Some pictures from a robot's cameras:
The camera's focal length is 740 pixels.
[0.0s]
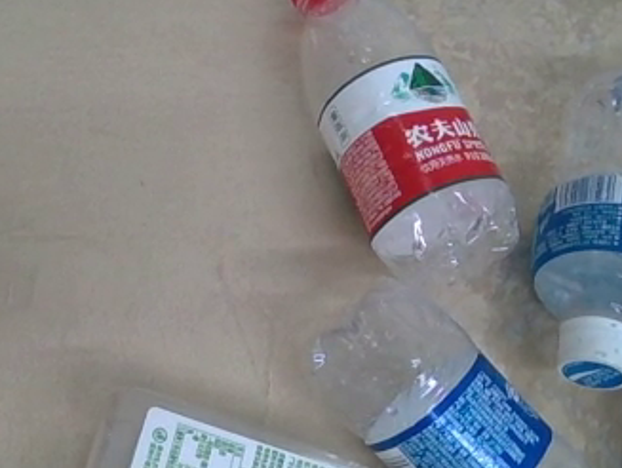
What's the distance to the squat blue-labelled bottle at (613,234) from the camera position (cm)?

roughly 34.3 cm

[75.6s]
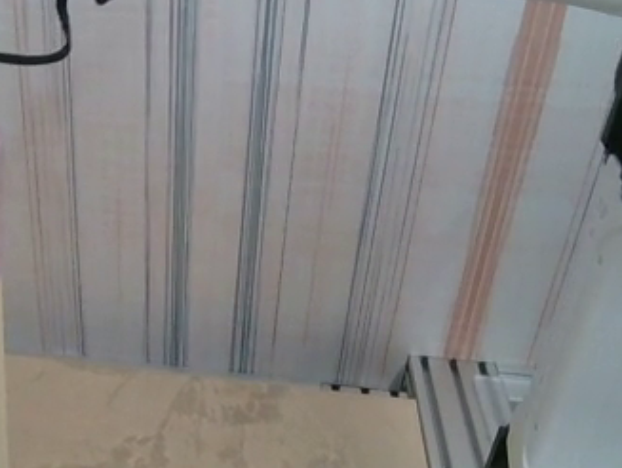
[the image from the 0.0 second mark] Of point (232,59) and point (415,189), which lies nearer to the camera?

point (415,189)

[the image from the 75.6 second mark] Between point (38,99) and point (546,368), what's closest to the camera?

point (546,368)

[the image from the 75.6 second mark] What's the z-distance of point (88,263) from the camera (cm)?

roughly 75.5 cm

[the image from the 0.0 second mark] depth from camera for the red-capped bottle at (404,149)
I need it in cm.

roughly 31.9 cm

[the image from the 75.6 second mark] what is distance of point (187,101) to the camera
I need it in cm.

roughly 68.0 cm

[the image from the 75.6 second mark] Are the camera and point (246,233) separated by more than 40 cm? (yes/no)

yes

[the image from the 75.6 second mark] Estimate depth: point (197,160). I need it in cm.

roughly 70.6 cm

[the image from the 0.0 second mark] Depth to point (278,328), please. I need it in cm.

roughly 32.8 cm

